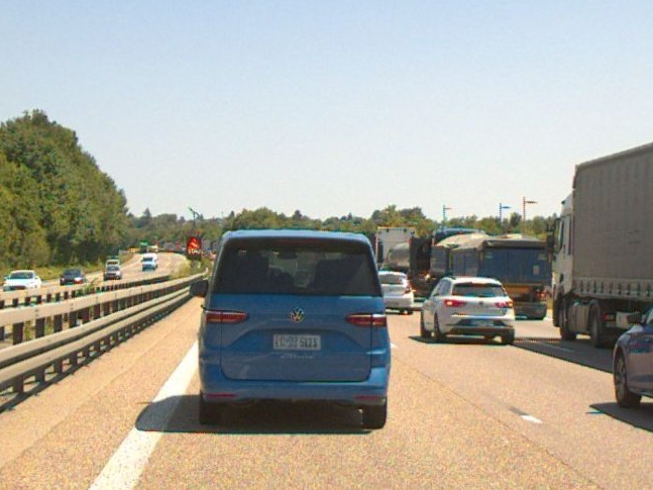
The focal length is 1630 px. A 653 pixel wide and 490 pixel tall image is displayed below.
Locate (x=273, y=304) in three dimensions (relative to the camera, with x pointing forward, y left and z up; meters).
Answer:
(15.16, 0.50, -0.53)

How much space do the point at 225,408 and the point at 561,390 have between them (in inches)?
278

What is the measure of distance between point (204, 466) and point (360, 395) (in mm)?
2805

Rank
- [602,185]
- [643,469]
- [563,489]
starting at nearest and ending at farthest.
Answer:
[563,489] → [643,469] → [602,185]

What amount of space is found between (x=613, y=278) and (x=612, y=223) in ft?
3.67

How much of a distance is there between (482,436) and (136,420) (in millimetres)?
3457

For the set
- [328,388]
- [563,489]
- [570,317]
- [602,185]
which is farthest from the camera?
[570,317]

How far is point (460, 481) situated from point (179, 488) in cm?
215

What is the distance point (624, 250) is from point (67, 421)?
63.4 feet

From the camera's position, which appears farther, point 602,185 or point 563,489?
point 602,185

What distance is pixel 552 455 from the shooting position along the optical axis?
45.7ft

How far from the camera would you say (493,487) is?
38.8 feet

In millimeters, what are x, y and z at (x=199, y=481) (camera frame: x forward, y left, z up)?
(11685, 912, -1620)

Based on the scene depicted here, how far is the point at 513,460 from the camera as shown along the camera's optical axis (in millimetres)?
13525

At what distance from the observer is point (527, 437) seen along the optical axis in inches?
607

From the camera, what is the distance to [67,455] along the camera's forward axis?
13.2 m

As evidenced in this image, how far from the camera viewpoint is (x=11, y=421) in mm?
16077

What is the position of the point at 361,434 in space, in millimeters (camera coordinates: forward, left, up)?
(15355, -328, -1705)

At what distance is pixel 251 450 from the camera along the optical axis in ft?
45.5

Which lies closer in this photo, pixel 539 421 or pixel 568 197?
pixel 539 421

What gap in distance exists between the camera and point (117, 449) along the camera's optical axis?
13.7 m

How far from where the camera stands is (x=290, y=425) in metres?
16.2

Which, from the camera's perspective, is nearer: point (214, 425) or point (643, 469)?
point (643, 469)
